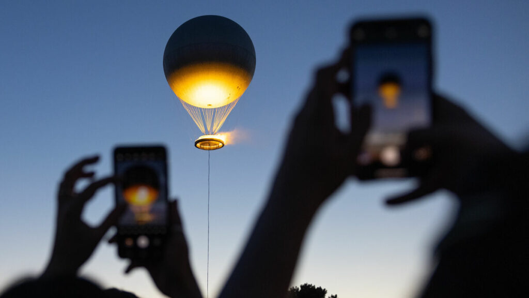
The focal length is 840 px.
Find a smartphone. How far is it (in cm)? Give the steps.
Location: (392, 92)
Opposite edges: (392, 19), (392, 176)
Span in the image = 176 - 19 = 157 px
Actual span: about 14.5 cm
Distance = focal length * actual span / span in the image = 840 * 14.5 / 157 = 77.6 cm
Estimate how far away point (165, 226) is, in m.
0.877
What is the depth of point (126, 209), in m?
0.903
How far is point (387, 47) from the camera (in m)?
0.796
